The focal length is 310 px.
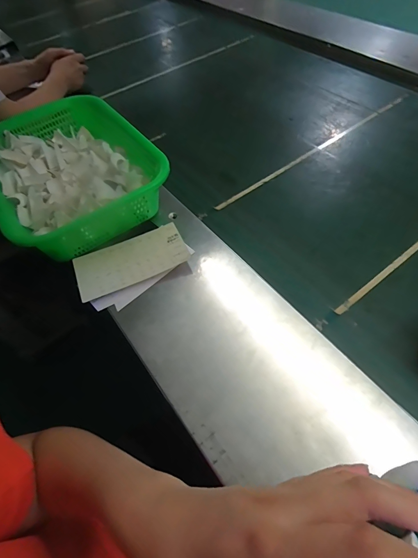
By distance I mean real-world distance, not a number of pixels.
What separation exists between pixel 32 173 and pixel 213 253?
0.387 meters

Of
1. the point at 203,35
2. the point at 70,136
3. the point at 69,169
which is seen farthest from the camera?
the point at 203,35

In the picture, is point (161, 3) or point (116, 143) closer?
point (116, 143)

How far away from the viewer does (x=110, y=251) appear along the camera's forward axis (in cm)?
55.8

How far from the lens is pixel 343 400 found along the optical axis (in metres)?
0.419

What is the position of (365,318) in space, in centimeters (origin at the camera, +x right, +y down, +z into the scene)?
(24.9, 6.4, 50.8)

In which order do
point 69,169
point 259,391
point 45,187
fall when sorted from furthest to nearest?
point 69,169 → point 45,187 → point 259,391

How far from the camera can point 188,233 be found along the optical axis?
0.578 metres

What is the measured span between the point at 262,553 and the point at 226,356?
31.0 centimetres

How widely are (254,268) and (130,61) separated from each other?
1052 millimetres

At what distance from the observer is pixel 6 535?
258mm

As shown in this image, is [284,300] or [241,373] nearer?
[241,373]

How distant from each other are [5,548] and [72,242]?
390 millimetres

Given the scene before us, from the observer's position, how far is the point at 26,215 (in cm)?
53.9

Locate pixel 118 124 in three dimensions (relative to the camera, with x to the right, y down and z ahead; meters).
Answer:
(-0.187, -0.318, 0.626)

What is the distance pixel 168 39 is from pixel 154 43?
0.075 meters

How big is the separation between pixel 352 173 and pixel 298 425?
566 millimetres

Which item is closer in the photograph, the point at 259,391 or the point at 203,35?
the point at 259,391

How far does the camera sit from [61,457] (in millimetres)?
283

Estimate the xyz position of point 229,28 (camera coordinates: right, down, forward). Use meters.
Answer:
(0.077, -0.935, 1.143)

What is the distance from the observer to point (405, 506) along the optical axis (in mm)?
151

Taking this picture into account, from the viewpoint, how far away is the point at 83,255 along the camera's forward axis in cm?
56.0

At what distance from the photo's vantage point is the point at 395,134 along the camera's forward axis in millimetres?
753
